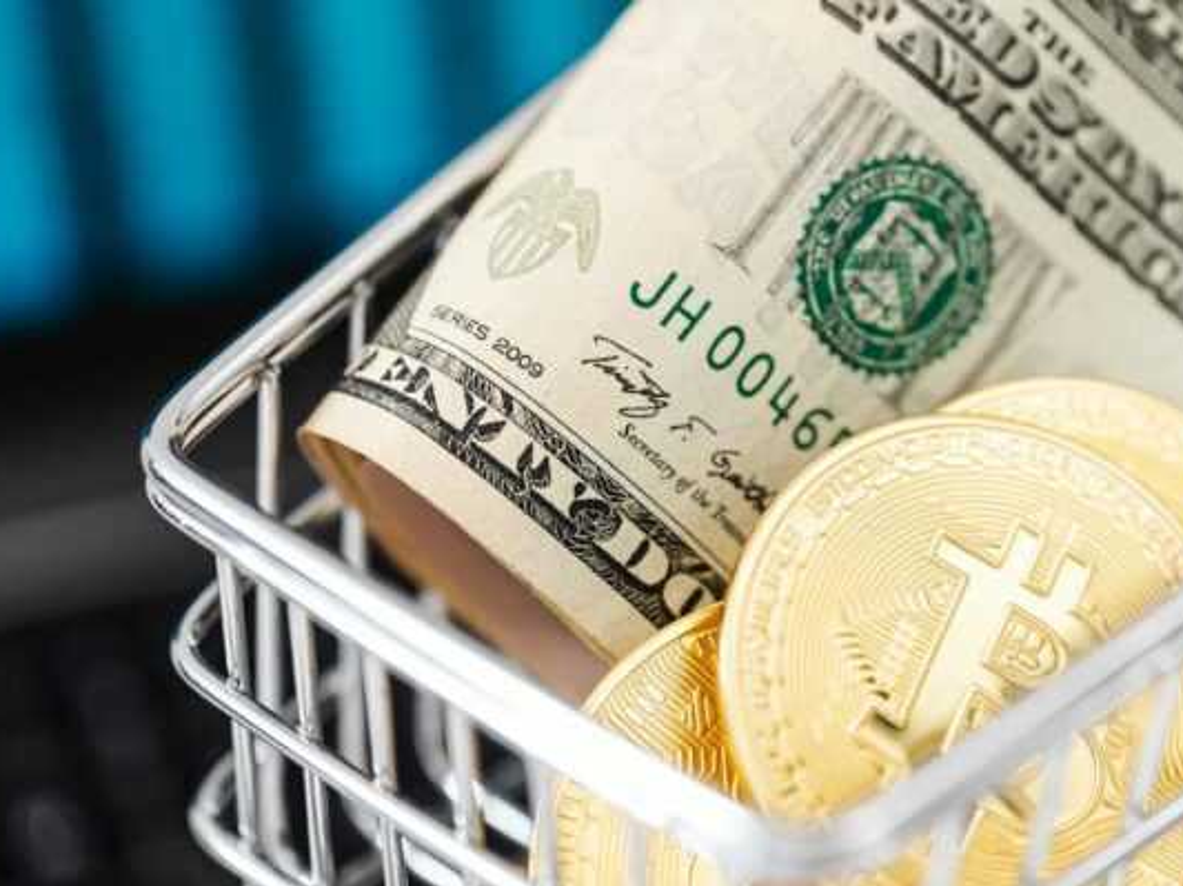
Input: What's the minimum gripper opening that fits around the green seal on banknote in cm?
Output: 1.8 cm
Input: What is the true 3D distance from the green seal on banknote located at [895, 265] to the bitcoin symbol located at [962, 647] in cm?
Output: 4.2 cm
